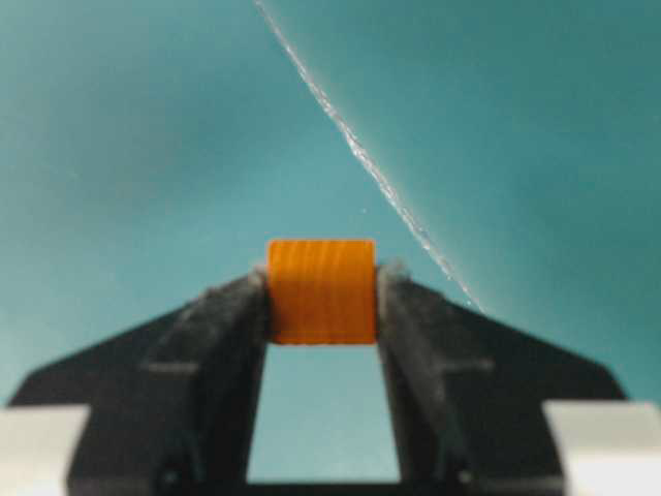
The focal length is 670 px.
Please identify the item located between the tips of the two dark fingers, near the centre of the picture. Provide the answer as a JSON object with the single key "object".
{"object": "block"}
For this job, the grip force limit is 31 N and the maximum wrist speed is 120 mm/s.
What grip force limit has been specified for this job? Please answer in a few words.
31 N
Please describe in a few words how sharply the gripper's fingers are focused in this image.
Blurred and out of focus
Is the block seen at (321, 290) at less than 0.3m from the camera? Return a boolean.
True
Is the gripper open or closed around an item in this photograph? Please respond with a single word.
Closed
